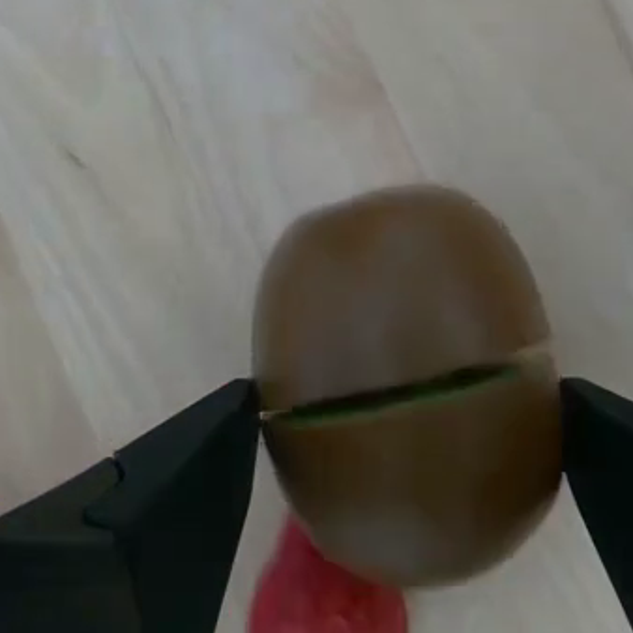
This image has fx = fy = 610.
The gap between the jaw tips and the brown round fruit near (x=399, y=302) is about 3 centimetres.
